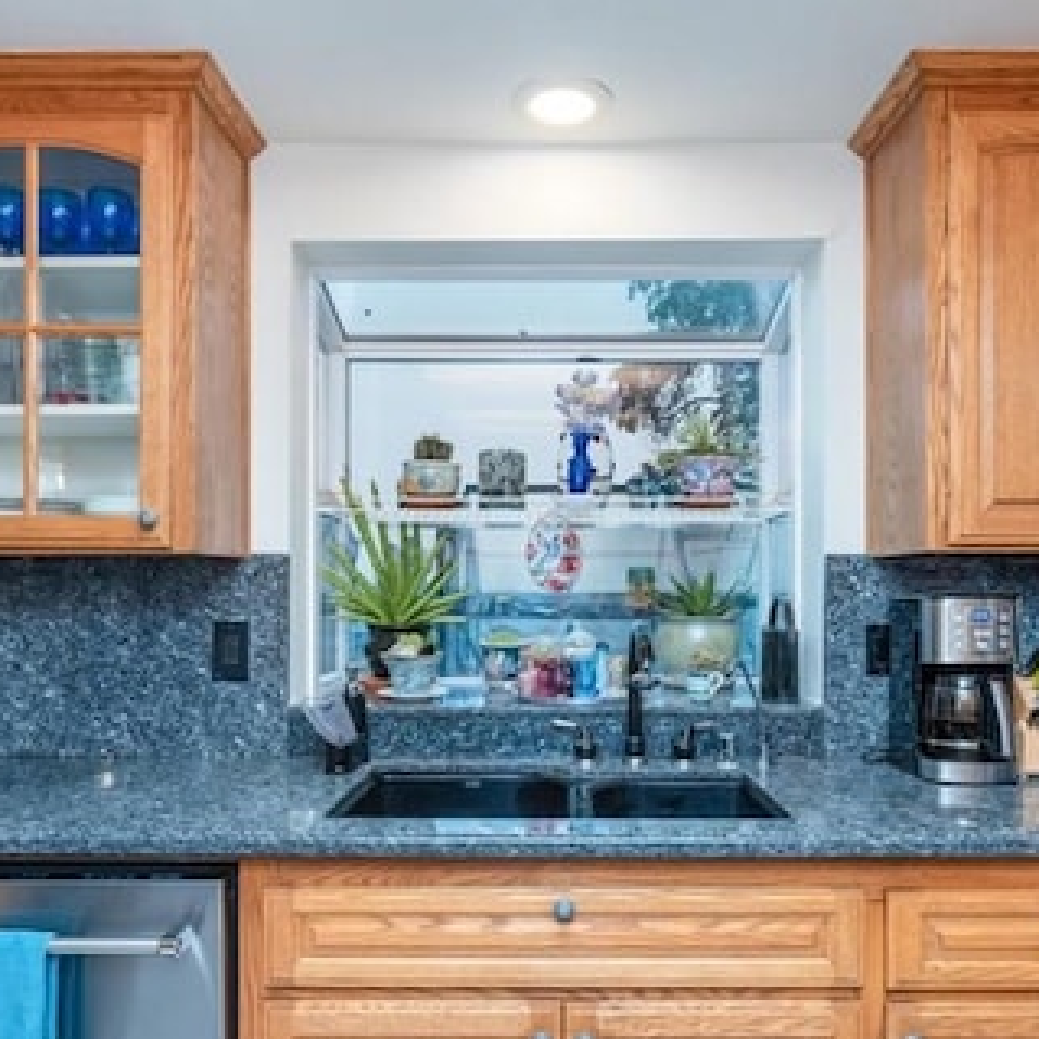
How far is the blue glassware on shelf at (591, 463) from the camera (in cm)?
232.2
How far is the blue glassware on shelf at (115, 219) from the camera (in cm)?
184.7
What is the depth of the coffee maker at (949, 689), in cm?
182.3
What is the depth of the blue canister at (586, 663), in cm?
224.6
